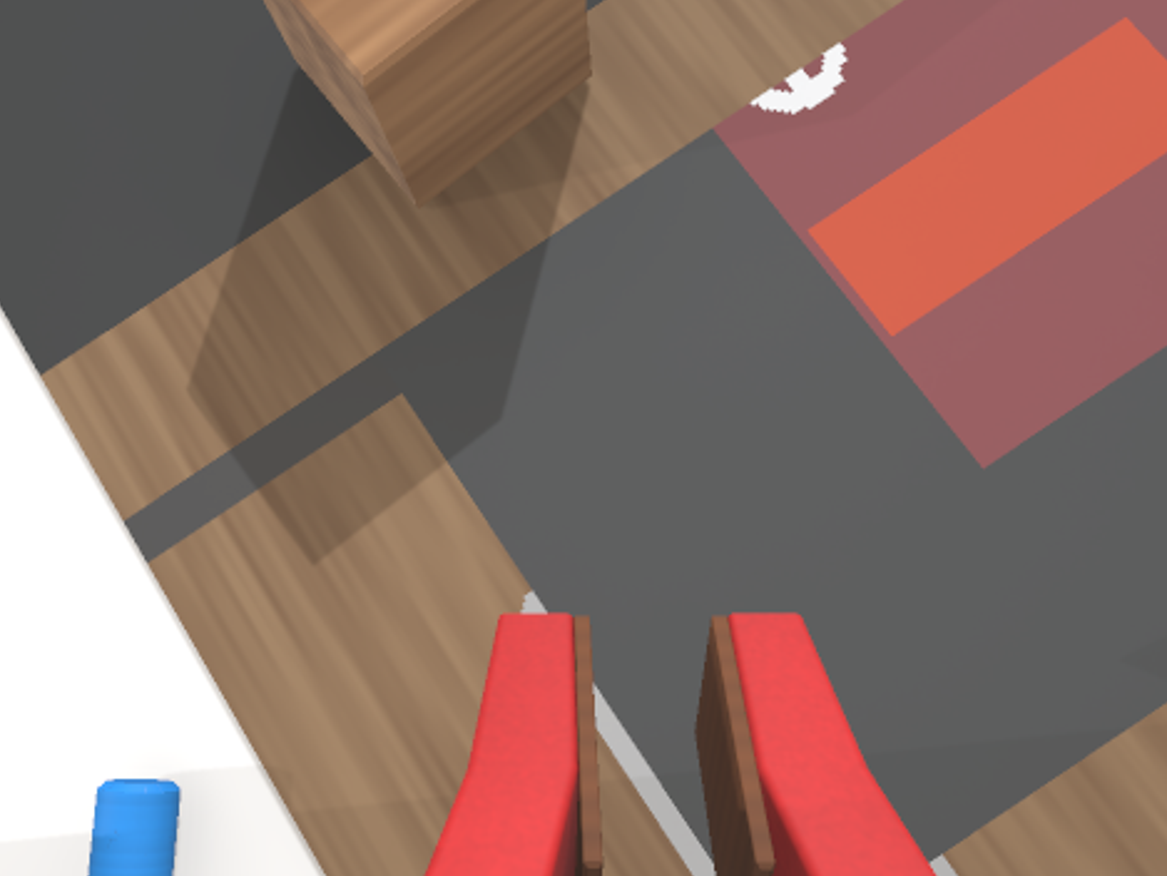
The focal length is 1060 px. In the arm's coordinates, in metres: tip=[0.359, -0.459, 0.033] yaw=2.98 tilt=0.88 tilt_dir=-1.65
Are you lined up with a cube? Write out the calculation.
Cube: pixel (426, 31)
Spot straight below the gripper: (645, 686)
Error right in the picture ≈ -0.025 m
Error up in the picture ≈ 0.076 m
Picture right, in the arm's axes = (cos(yaw), sin(yaw)) = (cos(2.98), sin(2.98)) = (-0.987, 0.161)
Picture up, in the arm's axes = (-sin(yaw), cos(yaw)) = (-0.161, -0.987)
Move = error right × picture right + error up × picture up = -0.025 × (-0.987, 0.161) + 0.076 × (-0.161, -0.987) = (0.012, -0.079) m
Target = tip + move = (0.359, -0.459) + (0.012, -0.079) = (0.371, -0.538) m
Length of the move = √(0.012² + (-0.079)²) = 0.080 m
Lined up (within 0.02 m)? 0.080 ≥ 0.02, so no
